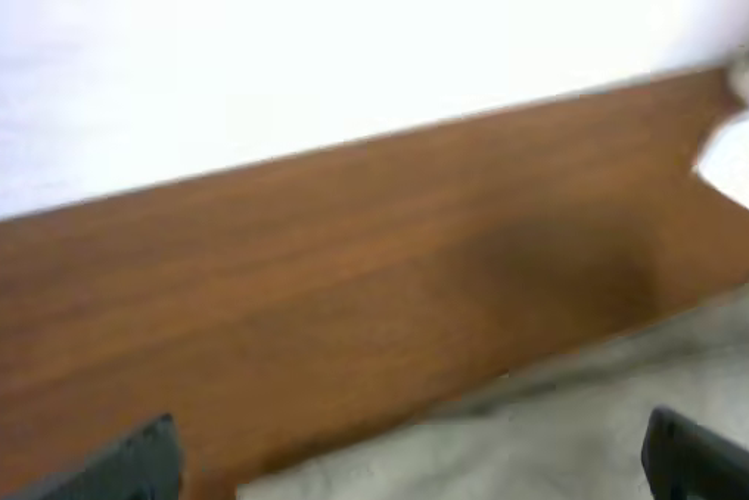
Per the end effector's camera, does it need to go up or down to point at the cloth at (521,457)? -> Looks like down.
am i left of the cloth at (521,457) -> Yes
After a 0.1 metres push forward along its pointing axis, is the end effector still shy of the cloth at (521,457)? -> Yes
